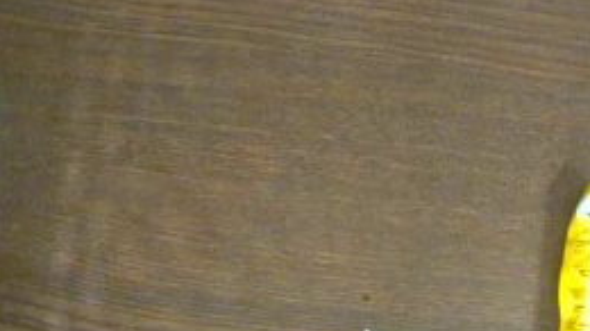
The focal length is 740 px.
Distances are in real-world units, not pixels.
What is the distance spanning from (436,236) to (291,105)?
10.0 cm

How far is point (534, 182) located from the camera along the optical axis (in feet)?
1.245

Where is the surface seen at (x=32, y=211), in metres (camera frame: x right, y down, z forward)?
(-0.133, 0.023, 0.375)

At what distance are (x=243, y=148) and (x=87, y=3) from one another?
0.117 meters

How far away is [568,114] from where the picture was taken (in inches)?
15.15

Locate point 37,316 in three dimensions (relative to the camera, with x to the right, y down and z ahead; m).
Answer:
(-0.127, 0.074, 0.368)

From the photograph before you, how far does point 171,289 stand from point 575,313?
19.5 centimetres

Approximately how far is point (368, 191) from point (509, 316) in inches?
3.62

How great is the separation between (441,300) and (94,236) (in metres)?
0.176

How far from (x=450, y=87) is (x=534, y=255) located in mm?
95

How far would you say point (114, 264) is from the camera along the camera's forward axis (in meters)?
0.372

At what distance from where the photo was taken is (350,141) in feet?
1.252

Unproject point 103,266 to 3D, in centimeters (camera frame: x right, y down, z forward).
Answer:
(-9.6, 5.0, 37.1)

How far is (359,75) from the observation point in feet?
1.269

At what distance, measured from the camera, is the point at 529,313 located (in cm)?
37.0

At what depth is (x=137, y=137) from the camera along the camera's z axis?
14.99 inches

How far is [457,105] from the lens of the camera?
38.5 cm

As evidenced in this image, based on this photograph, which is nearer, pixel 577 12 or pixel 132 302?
pixel 132 302

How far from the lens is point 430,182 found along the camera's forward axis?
0.379 metres
